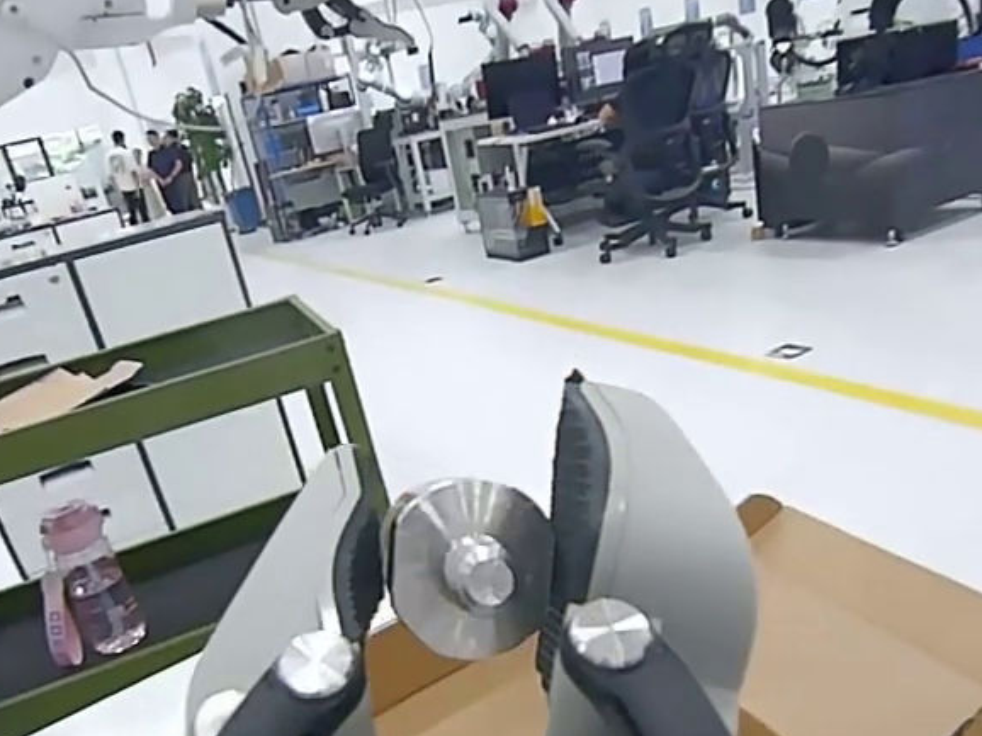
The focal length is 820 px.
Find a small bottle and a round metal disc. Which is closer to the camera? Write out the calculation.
Small bottle: pixel (85, 580), depth ≈ 108.9 cm
Round metal disc: pixel (440, 580), depth ≈ 11.6 cm
Compare the depths: 11.6 < 108.9
Closer: round metal disc
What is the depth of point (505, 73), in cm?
470.2
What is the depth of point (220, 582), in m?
1.230
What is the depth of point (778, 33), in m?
3.922
